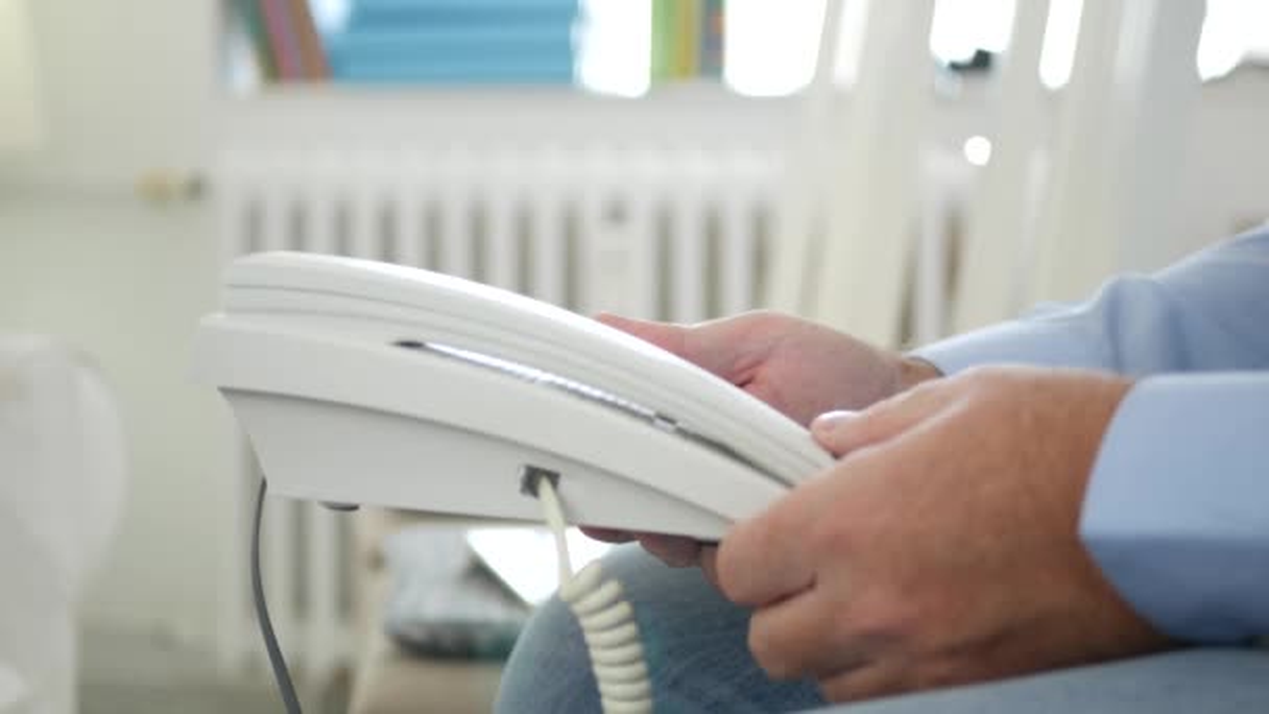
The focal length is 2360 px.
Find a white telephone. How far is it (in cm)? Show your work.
Position in the image: (483, 403)
Edges: (201, 341), (815, 472)
Span in pixels = √((815 - 201)² + (472 - 341)²) = 628 px
Physical span ≈ 20.5 cm
Distance from the camera = focal length · physical span / span in pixels = 2360 · 20.5 / 628 = 77.0 cm
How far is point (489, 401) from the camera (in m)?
0.76
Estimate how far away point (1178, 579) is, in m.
0.66
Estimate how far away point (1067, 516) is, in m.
0.68
